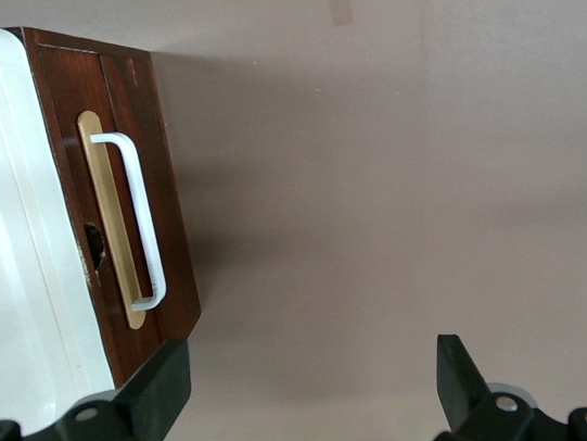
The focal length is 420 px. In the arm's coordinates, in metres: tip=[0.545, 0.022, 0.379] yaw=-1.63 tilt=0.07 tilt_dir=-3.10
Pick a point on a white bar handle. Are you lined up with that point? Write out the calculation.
White bar handle: pixel (139, 216)
Spot straight below the gripper: (327, 158)
Offset right in the image: about -0.170 m
Offset up in the image: about -0.024 m
Image right, in the arm's axes = (cos(yaw), sin(yaw)) = (cos(-1.63), sin(-1.63)) = (-0.059, -0.998)
Image up, in the arm's axes = (-sin(yaw), cos(yaw)) = (0.998, -0.059)
Move = offset right * image right + offset up * image up = -0.170 * (-0.059, -0.998) + (-0.024) * (0.998, -0.059) = (-0.014, 0.171) m
Target = tip + move = (0.545, 0.022) + (-0.014, 0.171) = (0.531, 0.193) m
Length of the move = sqrt((-0.014)^2 + 0.171^2) = 0.172 m
Lined up (within 0.02 m)? 0.172 >= 0.02, so no
